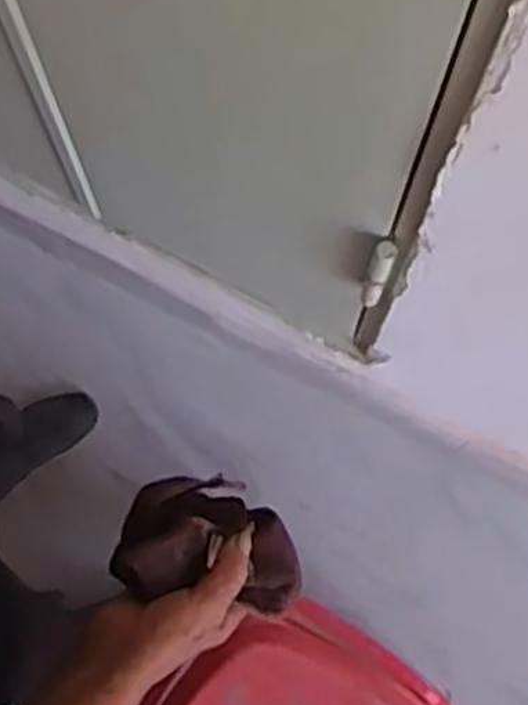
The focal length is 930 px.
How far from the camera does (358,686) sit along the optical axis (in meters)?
0.826

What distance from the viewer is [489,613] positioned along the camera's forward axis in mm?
1389

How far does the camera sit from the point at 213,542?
54.7 centimetres

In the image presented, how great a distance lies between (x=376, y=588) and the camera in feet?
4.674

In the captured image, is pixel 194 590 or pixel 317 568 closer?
pixel 194 590

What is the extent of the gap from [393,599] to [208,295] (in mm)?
555

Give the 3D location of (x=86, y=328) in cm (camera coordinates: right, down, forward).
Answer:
(-26.9, -3.6, 140.7)

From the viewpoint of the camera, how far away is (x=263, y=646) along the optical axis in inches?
32.07

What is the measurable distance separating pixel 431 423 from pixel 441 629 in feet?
1.039

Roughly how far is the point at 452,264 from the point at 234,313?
0.311 m

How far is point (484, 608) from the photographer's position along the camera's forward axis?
1.388m

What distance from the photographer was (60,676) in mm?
490

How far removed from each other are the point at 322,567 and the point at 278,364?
33.5cm

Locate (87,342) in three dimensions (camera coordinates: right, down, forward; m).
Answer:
(-0.267, -0.015, 1.408)

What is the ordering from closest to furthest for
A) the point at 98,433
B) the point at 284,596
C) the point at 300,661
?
the point at 284,596
the point at 300,661
the point at 98,433

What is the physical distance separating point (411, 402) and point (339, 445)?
0.595ft

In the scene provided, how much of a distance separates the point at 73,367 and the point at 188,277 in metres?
0.278

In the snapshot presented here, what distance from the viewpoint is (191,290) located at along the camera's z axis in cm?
127.9

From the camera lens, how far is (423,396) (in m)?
1.241

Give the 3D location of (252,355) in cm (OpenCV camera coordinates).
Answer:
(-1.8, 0.6, 142.1)

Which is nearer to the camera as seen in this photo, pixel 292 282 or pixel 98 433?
pixel 292 282

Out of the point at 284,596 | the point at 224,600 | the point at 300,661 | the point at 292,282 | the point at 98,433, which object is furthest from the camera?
the point at 98,433

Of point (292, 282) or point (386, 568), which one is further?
point (386, 568)
